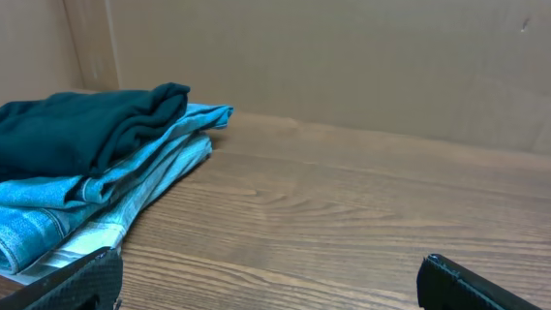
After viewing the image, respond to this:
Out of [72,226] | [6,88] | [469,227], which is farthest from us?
[6,88]

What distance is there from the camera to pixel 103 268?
85 mm

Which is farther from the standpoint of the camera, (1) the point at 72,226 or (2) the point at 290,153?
(2) the point at 290,153

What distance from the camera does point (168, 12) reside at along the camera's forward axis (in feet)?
1.855

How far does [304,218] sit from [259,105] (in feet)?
1.033

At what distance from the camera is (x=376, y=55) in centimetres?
54.8

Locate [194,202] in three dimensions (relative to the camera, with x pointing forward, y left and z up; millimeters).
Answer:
(382, 99, -58)

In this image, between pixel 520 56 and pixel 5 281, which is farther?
pixel 520 56

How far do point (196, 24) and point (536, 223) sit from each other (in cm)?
60.2

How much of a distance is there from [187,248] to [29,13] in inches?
21.54

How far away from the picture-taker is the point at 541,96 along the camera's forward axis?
1.773 feet

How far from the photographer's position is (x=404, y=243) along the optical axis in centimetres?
34.9

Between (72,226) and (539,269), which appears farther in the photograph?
(539,269)

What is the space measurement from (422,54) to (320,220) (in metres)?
0.359

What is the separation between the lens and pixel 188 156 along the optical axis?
0.413m

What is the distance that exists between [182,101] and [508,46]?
524 millimetres

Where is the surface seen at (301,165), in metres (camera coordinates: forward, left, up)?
(0.479, -0.040, -0.015)

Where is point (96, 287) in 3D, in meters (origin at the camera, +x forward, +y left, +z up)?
(0.082, 0.047, -0.035)

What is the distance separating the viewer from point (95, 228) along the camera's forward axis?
0.279 meters

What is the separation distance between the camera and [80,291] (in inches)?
2.97

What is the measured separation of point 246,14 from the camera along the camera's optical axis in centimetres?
54.7

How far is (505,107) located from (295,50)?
0.387 meters

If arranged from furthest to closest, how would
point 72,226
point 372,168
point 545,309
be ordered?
1. point 372,168
2. point 545,309
3. point 72,226
